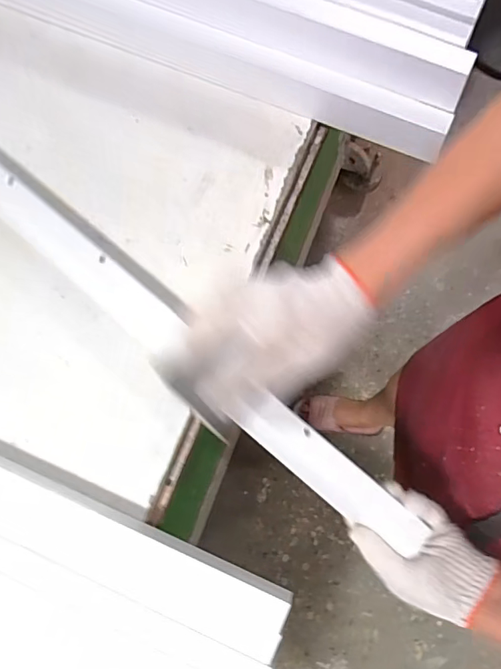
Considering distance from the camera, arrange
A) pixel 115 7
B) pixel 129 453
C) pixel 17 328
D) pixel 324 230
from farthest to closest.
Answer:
1. pixel 324 230
2. pixel 115 7
3. pixel 17 328
4. pixel 129 453

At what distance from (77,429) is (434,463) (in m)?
0.395

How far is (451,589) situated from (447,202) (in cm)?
31.0

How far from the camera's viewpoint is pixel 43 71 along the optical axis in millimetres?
638

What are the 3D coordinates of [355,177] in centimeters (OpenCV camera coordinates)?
(31.8, -42.9, 141.8)

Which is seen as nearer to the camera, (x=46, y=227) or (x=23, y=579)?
(x=23, y=579)

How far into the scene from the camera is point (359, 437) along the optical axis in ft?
4.002

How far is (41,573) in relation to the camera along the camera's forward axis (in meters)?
0.404

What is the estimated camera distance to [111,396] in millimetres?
500

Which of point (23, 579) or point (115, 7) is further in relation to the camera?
point (115, 7)

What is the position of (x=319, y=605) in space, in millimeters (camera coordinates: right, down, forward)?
(181, 697, 1114)

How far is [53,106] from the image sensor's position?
0.623m

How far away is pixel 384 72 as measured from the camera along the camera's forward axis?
498mm

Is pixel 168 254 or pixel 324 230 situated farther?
pixel 324 230

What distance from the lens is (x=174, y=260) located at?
537 millimetres

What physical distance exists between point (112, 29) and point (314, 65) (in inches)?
9.35

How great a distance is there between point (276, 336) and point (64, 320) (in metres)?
0.254

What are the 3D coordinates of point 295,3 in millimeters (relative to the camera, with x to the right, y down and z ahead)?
(50, -303, 499)

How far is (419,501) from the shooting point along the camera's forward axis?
0.380 m

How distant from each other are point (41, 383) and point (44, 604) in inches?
8.31

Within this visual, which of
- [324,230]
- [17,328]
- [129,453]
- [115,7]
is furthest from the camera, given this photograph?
[324,230]

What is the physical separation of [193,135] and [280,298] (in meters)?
0.287

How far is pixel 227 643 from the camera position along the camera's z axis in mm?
370
